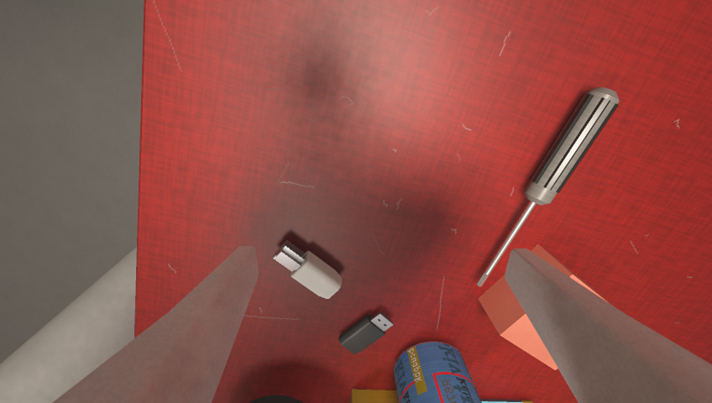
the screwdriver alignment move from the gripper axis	0.101 metres right / 0.014 metres up
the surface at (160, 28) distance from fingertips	0.147 metres
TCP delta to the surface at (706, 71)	0.176 metres right / 0.055 metres up / 0.090 metres forward
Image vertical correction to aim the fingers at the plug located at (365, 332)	down
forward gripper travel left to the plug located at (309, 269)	0.067 metres
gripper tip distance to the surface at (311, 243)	0.099 metres
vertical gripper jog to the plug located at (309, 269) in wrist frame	0.052 metres down
